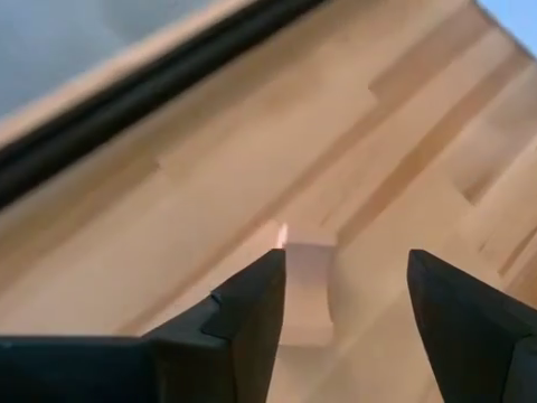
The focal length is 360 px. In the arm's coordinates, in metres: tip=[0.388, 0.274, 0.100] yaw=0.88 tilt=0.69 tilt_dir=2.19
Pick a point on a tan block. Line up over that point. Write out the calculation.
Tan block: at (308, 281)
Where the gripper would land: (300, 293)
Error right in the picture ≈ 0.005 m
Error up in the picture ≈ 0.007 m
Picture right, in the arm's axes = (cos(yaw), sin(yaw)) = (cos(0.88), sin(0.88)) = (0.637, 0.771)
Picture up, in the arm's axes = (-sin(yaw), cos(yaw)) = (-0.771, 0.637)
Move = error right × picture right + error up × picture up = 0.005 × (0.637, 0.771) + 0.007 × (-0.771, 0.637) = (-0.002, 0.008) m
Goal = tip + move = (0.388, 0.274) + (-0.002, 0.008) = (0.386, 0.282) m
Distance to move = √((-0.002)² + 0.008²) = 0.008 m
Lined up already (within 0.02 m)? 0.008 < 0.02, so yes
